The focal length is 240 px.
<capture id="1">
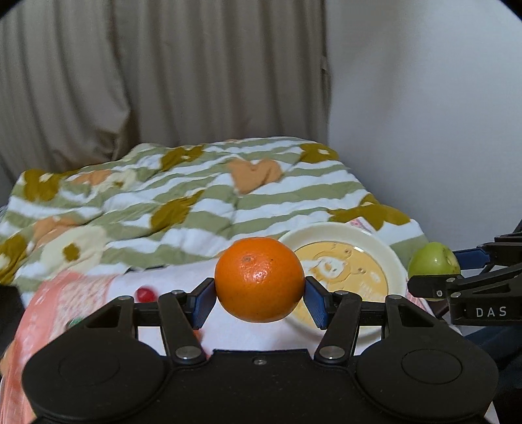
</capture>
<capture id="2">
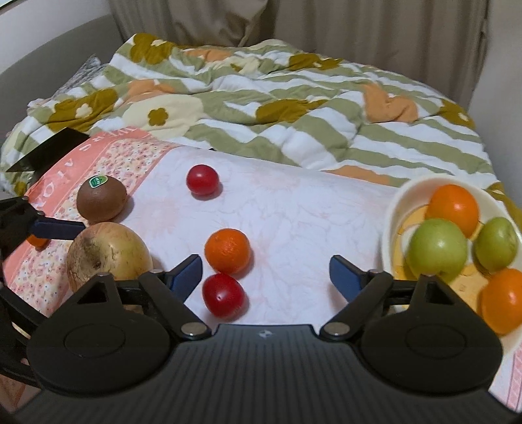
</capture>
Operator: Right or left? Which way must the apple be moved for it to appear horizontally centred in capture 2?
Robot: Right.
